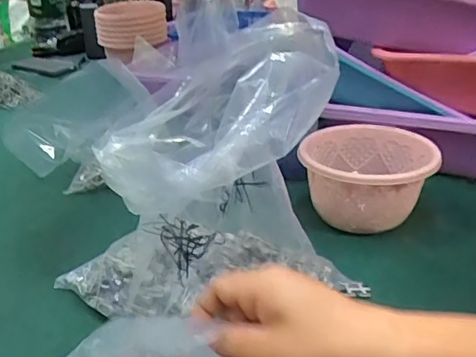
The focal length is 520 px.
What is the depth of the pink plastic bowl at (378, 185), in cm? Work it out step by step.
Edge pixels: (298, 160), (442, 160)
Real span ≈ 17.0 cm
Apparent span = 442 - 298 = 144 px
Distance = focal length * real span / apparent span = 520 * 17.0 / 144 = 61.4 cm
